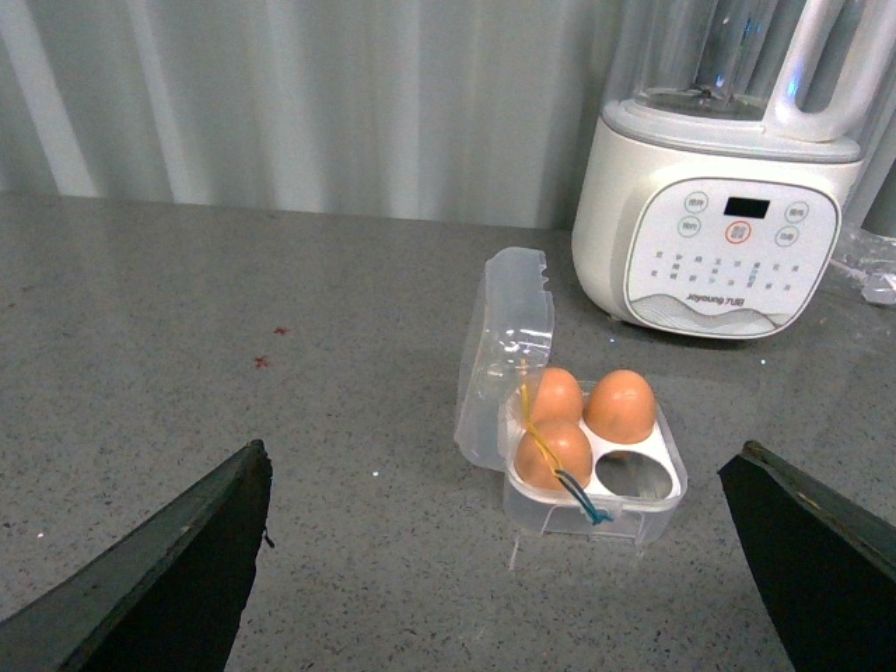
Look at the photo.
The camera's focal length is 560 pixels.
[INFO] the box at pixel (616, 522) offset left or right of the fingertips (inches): right by 3.3
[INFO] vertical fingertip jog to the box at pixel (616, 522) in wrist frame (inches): down by 6.5
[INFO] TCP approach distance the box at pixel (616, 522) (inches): 5.3
